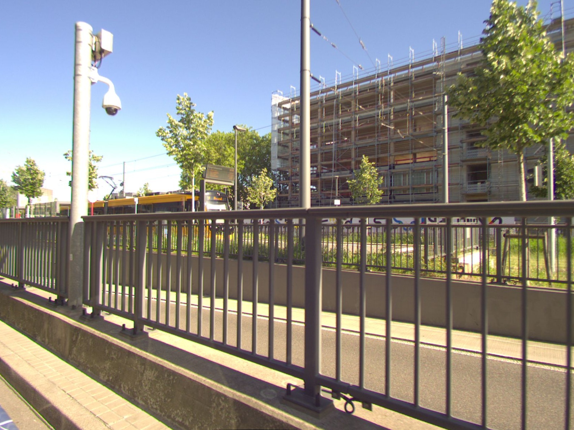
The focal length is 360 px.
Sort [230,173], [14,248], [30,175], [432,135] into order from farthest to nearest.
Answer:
1. [432,135]
2. [30,175]
3. [230,173]
4. [14,248]

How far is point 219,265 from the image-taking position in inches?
408

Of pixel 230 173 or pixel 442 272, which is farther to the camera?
pixel 230 173

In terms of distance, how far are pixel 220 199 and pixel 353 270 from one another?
15444 millimetres

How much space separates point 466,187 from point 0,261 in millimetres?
43274

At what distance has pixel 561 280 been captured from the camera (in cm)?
864

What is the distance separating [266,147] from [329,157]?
19.6m

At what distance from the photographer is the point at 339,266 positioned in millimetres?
8611

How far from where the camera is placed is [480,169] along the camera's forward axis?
44.4m

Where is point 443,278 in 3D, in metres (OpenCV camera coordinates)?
(2.90, 1.15, 6.92)

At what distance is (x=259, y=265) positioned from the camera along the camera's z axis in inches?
370

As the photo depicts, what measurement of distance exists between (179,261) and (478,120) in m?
9.01

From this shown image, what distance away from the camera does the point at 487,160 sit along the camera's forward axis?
131 feet

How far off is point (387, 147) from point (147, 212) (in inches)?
1906

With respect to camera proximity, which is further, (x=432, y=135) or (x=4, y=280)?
(x=432, y=135)

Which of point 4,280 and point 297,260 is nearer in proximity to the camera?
point 4,280

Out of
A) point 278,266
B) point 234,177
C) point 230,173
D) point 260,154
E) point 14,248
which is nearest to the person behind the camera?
point 14,248

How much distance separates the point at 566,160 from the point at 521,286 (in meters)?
16.6

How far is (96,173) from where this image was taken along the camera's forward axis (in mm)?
19824

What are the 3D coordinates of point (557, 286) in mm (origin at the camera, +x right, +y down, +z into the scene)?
(5501, 1428, 7764)

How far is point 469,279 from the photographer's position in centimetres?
815

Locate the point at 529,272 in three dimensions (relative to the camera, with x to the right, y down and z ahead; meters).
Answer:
(4.55, 1.05, 7.12)

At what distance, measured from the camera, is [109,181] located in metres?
31.6
